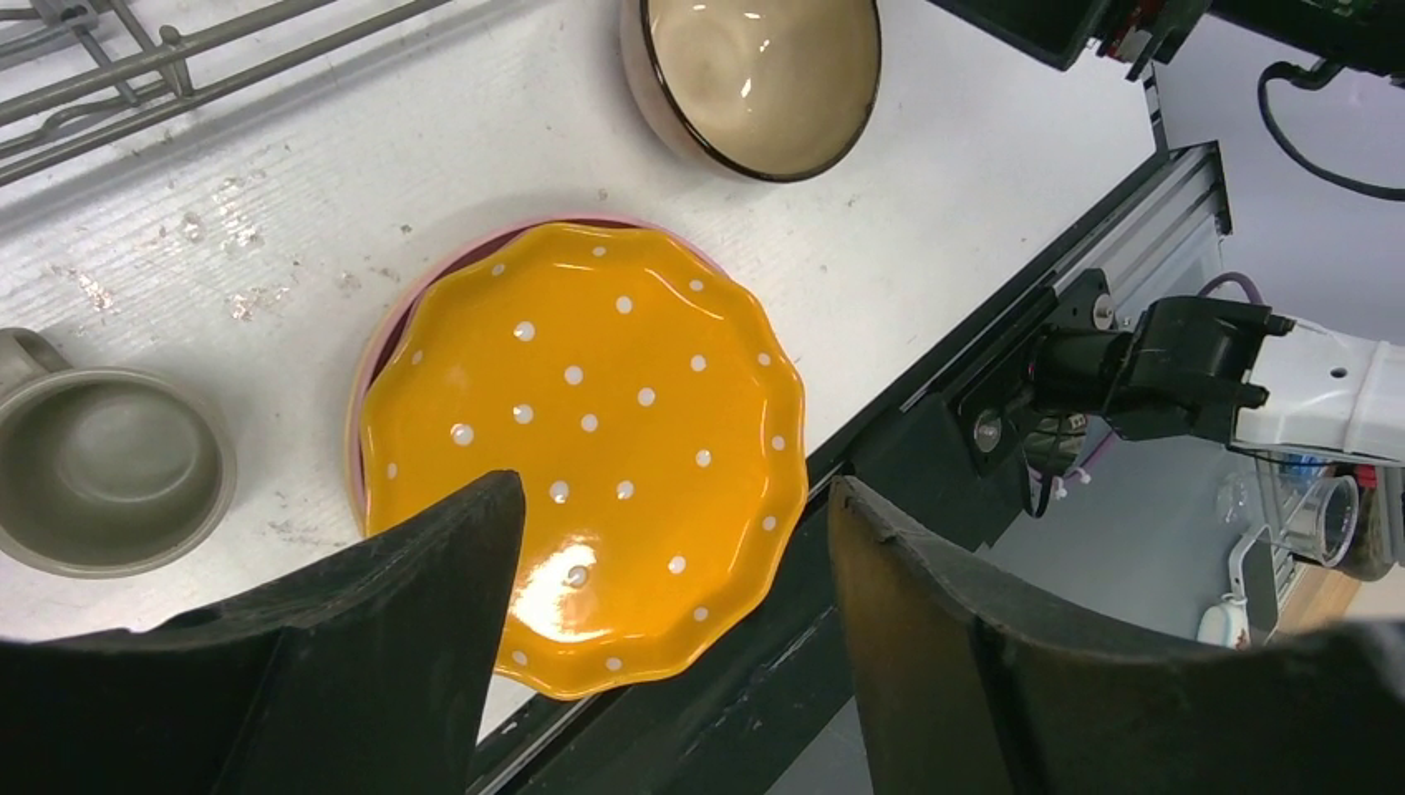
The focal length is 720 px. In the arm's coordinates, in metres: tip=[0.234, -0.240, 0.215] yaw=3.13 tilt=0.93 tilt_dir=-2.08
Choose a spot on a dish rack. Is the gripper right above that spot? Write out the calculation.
Dish rack: pixel (75, 115)
Spot straight below the gripper: (469, 412)
Error right in the image ≈ -0.121 m
Error up in the image ≈ 0.106 m
Image right, in the arm's axes = (cos(yaw), sin(yaw)) = (cos(3.13), sin(3.13)) = (-1.000, 0.012)
Image up, in the arm's axes = (-sin(yaw), cos(yaw)) = (-0.012, -1.000)
Move = error right × image right + error up × image up = -0.121 × (-1.000, 0.012) + 0.106 × (-0.012, -1.000) = (0.120, -0.107) m
Target = tip + move = (0.234, -0.240) + (0.120, -0.107) = (0.354, -0.347) m
Distance to move = √(0.120² + (-0.107)²) = 0.161 m
Lined up (within 0.02 m)? 0.161 ≥ 0.02, so no
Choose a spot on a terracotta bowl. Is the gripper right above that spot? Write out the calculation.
Terracotta bowl: pixel (748, 70)
Spot straight below the gripper: (469, 412)
Error right in the image ≈ 0.160 m
Error up in the image ≈ 0.172 m
Image right, in the arm's axes = (cos(yaw), sin(yaw)) = (cos(3.13), sin(3.13)) = (-1.000, 0.012)
Image up, in the arm's axes = (-sin(yaw), cos(yaw)) = (-0.012, -1.000)
Move = error right × image right + error up × image up = 0.160 × (-1.000, 0.012) + 0.172 × (-0.012, -1.000) = (-0.162, -0.170) m
Target = tip + move = (0.234, -0.240) + (-0.162, -0.170) = (0.072, -0.410) m
Distance to move = √((-0.162)² + (-0.170)²) = 0.235 m
Lined up (within 0.02 m)? 0.235 ≥ 0.02, so no
